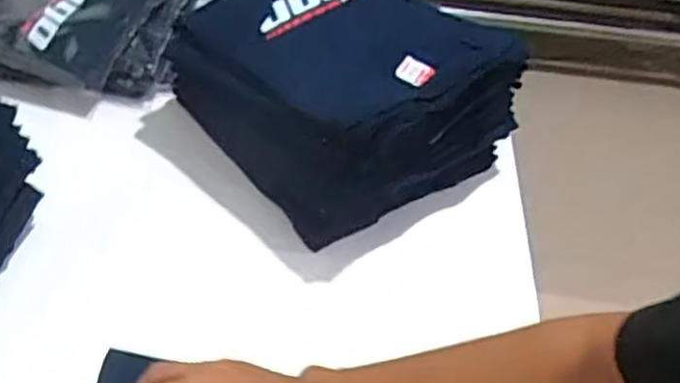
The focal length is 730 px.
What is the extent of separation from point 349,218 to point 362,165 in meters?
0.07

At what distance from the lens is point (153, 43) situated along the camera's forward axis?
1.01 meters

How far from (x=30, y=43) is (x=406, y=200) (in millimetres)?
528

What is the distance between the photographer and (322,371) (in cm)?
58.3

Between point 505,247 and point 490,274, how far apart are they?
0.04 m

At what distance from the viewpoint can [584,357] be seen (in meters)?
0.48

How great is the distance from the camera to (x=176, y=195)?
91.5 cm

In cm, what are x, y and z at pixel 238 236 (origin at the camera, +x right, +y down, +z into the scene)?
(-12.1, 5.5, 85.8)

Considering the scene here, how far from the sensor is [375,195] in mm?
872

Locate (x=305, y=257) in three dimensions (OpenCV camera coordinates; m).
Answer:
(-0.041, 0.076, 0.829)

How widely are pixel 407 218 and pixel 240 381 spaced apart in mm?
374

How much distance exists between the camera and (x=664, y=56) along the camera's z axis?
2486mm

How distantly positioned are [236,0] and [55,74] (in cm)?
25.5

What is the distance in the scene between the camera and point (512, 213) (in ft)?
3.26

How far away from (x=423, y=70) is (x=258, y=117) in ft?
0.64

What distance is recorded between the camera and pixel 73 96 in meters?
0.95

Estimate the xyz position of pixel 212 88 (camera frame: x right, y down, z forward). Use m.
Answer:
(-0.154, -0.120, 0.884)

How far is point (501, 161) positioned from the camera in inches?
37.44
